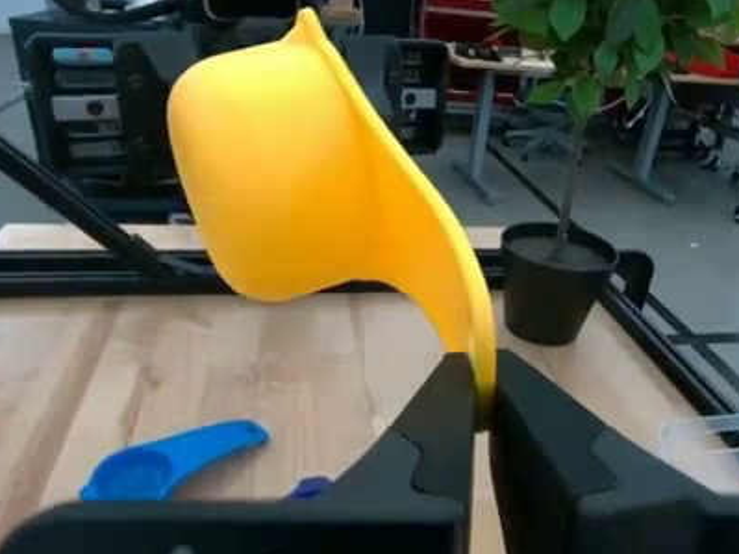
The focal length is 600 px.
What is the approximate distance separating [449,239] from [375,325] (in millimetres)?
503

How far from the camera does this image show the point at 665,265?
2624mm

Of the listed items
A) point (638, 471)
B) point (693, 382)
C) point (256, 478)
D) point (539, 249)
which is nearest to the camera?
point (638, 471)

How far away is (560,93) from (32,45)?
372 mm

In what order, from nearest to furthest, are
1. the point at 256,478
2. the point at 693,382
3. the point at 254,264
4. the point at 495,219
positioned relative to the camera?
the point at 254,264 < the point at 256,478 < the point at 693,382 < the point at 495,219

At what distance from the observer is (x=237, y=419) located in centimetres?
48.2

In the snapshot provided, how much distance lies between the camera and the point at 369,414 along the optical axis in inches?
19.50

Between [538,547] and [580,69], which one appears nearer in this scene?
[538,547]

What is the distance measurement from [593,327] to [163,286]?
0.454 metres

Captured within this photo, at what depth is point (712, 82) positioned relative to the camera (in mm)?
3085

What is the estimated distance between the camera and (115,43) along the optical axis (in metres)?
0.224

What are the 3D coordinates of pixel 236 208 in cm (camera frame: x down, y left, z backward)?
(-1.6, 3.0, -14.1)

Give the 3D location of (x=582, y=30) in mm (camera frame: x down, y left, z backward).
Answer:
(-173, -150, -411)

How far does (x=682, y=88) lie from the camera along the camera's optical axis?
129.25 inches

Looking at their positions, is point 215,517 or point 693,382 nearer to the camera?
point 215,517

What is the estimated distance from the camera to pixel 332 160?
5.48 inches

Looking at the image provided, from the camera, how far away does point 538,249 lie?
1.934 ft

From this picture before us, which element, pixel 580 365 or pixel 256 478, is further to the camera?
pixel 580 365

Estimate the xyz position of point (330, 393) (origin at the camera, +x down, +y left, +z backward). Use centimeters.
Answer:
(9.9, 3.2, -51.4)

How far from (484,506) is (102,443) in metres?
0.280

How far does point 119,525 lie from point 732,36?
0.521 metres

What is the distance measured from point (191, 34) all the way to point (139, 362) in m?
0.380

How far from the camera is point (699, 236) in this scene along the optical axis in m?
2.945
